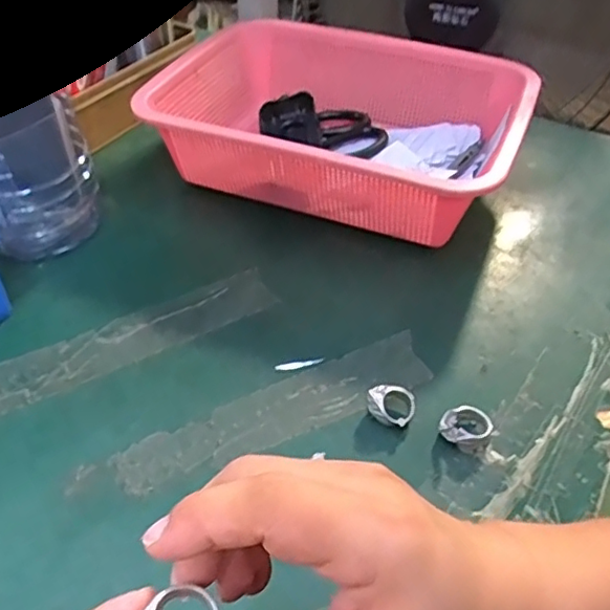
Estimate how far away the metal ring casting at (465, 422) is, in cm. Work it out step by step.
Edges: (438, 425), (493, 425)
Actual span ≈ 3.2 cm
Span in pixels = 493 − 438 = 55 px
Focal length ≈ 610 px
Depth = focal length × actual span ÷ span in pixels = 610 × 3.2 ÷ 55 = 35.5 cm
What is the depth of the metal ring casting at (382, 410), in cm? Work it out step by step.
Edges: (366, 406), (415, 406)
Actual span ≈ 2.9 cm
Span in pixels = 415 − 366 = 49 px
Depth = focal length × actual span ÷ span in pixels = 610 × 2.9 ÷ 49 = 36.1 cm
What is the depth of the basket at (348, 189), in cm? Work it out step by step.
Edges: (155, 74), (512, 167)
Actual span ≈ 32.4 cm
Span in pixels = √((512 − 155)² + (167 − 74)²) = 369 px
Depth = focal length × actual span ÷ span in pixels = 610 × 32.4 ÷ 369 = 53.6 cm
